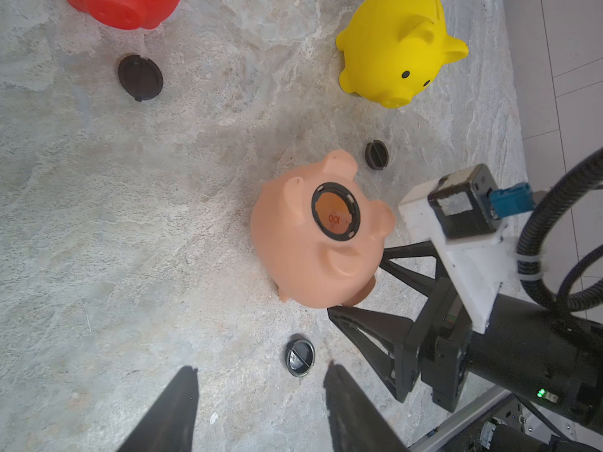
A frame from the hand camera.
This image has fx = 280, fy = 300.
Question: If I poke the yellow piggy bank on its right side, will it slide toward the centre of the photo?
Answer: Yes.

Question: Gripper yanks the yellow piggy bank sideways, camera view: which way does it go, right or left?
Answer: Left.

